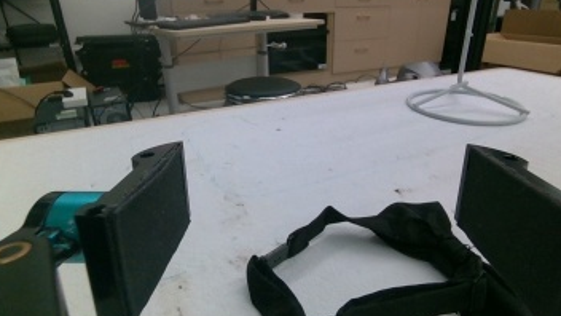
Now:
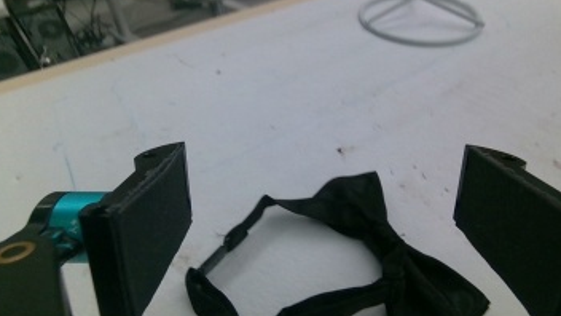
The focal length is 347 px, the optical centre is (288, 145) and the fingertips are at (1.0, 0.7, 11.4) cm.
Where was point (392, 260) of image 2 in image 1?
[467, 268]
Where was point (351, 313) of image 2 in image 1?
out of view
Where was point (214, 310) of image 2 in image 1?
[278, 297]
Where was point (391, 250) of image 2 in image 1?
[464, 262]
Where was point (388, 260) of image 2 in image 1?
[462, 270]
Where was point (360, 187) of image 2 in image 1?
[424, 211]
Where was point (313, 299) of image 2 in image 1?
[383, 292]
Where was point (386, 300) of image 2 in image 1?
[464, 306]
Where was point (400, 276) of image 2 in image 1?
[481, 275]
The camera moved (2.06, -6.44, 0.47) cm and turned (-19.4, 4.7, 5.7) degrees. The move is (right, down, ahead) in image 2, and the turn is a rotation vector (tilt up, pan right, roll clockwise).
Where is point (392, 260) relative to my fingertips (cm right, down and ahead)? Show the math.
Match in image 1: (467, 268)
Lens distortion: small
Corrected for the turn = (467, 268) rotated by (19.4, -4.7, -5.7) degrees = (429, 129)
Disparity in y = 129 - 260 = -131 px
Pixels from centre = 129 - 145 = -16 px
Depth = (focal length * move down - pixels from centre * move ahead) / disparity = (347 * (-6.44) - (-16) * 0.47) / (-131) = (-2234.68 - (-7.52)) / (-131) = -2227.16 / (-131) = 17.0 cm
Right of the camera = (x - centre x) * depth / focal length = (392 - 288) * 17.0 / 347 = 5.1 cm
Down from the camera = (y - centre y) * depth / focal length = (260 - 145) * 17.0 / 347 = 5.6 cm
From the fingertips = (right, down, depth) - fingertips = (5.1, 5.6, 17.0) - (1.0, 0.7, 11.4) = (4.1, 4.9, 5.6) cm
Would closing now pinch that exact spot? no
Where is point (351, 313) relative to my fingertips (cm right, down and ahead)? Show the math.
Match in image 1: out of view, so can't triangulate
Estimated depth ≈ 16.0 cm
Right of the camera = (x - centre x) * depth / focal length = (351 - 288) * 16.0 / 347 = 2.9 cm
Down from the camera = (y - centre y) * depth / focal length = (313 - 145) * 16.0 / 347 = 7.7 cm
From the fingertips = (right, down, depth) - fingertips = (2.9, 7.7, 16.0) - (1.0, 0.7, 11.4) = (1.9, 7.0, 4.6) cm
Would closing now pinch that exact spot? no
